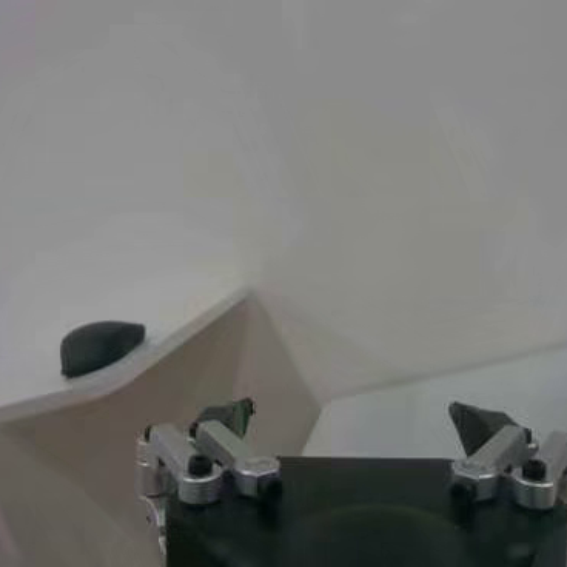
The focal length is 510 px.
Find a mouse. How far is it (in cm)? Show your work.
Position in the image: (96, 345)
Edge pixels: (60, 358), (143, 327)
Span in the image = sqrt((143 - 60)**2 + (358 - 327)**2) = 89 px
Actual span ~ 8.8 cm
Distance from the camera = focal length * actual span / span in the image = 510 * 8.8 / 89 = 50.4 cm
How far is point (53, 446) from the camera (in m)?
0.904
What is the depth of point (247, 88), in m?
0.669
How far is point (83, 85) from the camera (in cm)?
70.8
